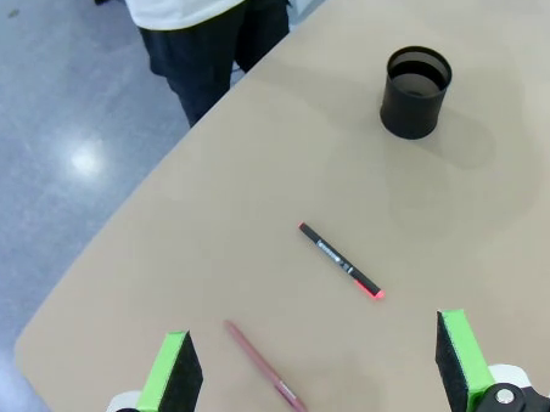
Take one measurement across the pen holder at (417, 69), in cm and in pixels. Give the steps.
True size ≈ 7.1 cm
Edges: (386, 87), (442, 98)
Apparent size = √((442 - 386)² + (98 - 87)²) = 57 px
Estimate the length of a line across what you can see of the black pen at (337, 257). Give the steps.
True size ≈ 13.5 cm
Edges: (301, 224), (381, 298)
Apparent size = √((381 - 301)² + (298 - 224)²) = 109 px
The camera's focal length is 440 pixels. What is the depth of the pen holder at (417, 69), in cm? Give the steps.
Distance = focal length × true size / apparent size = 440 × 7.1 / 57 = 54.8 cm
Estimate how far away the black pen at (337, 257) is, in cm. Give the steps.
Distance = focal length × true size / apparent size = 440 × 13.5 / 109 = 54.5 cm
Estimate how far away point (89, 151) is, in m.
1.740
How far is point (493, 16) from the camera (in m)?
0.679
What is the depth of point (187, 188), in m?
0.587
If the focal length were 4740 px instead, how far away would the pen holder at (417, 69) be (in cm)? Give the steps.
Distance = focal length × true size / apparent size = 4740 × 7.1 / 57 = 590.4 cm
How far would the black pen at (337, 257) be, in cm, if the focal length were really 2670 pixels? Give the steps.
Distance = focal length × true size / apparent size = 2670 × 13.5 / 109 = 330.7 cm
